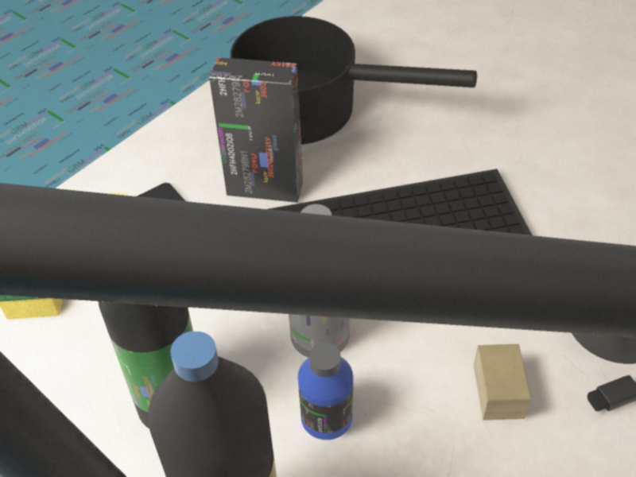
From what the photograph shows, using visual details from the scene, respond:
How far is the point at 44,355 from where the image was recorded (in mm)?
927

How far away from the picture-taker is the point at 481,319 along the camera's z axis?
354mm

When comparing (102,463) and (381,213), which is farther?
(381,213)

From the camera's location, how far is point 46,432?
1.341 ft

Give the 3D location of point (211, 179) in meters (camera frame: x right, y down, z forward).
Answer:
(-0.142, -0.078, 1.106)

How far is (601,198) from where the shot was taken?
3.503 ft

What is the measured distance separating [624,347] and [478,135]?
38.7cm

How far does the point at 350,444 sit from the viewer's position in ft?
2.779

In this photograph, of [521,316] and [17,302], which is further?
[17,302]

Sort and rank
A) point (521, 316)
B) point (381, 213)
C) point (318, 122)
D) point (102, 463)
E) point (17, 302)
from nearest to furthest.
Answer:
point (521, 316) < point (102, 463) < point (17, 302) < point (381, 213) < point (318, 122)

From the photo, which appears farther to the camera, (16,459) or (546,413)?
(546,413)

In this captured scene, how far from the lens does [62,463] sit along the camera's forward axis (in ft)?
1.386

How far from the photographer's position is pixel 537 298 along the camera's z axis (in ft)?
1.153

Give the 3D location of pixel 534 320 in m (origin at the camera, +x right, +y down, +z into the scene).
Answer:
(0.093, 0.035, 0.358)

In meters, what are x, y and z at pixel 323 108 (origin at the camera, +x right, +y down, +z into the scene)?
(0.008, -0.173, 1.111)

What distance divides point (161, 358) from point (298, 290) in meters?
0.462

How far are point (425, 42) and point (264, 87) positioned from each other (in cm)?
44.4

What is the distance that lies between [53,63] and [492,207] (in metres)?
1.657

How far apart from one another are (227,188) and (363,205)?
6.96 inches

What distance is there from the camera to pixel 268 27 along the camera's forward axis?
118.7cm

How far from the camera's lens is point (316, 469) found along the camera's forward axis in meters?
0.830

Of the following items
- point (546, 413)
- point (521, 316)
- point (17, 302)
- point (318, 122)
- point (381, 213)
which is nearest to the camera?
point (521, 316)

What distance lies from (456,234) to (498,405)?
53.0 cm
